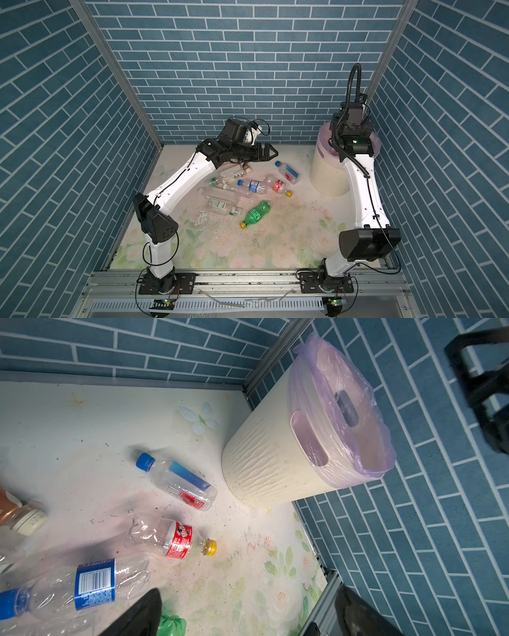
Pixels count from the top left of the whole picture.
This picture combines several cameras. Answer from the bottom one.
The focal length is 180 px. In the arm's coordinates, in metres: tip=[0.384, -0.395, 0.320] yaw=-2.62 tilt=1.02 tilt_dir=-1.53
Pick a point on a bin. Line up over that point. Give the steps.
Bin: at (269, 461)
Spot straight below the gripper: (147, 578)
Offset right in the picture ≈ 0.155 m
Offset up in the picture ≈ 0.193 m
Picture right, in the arm's axes = (cos(yaw), sin(yaw)) = (cos(-2.62), sin(-2.62)) = (-0.867, -0.498)
Picture up, in the arm's axes = (-sin(yaw), cos(yaw)) = (0.498, -0.867)
Move = offset right * picture right + offset up * picture up = 0.155 * (-0.867, -0.498) + 0.193 * (0.498, -0.867) = (-0.038, -0.245) m
New position = tip + move = (0.384, -0.395) + (-0.038, -0.245) = (0.346, -0.640) m
Length of the move = sqrt((-0.038)^2 + (-0.245)^2) = 0.248 m
Lined up before the move (within 0.02 m)? 0.248 >= 0.02, so no
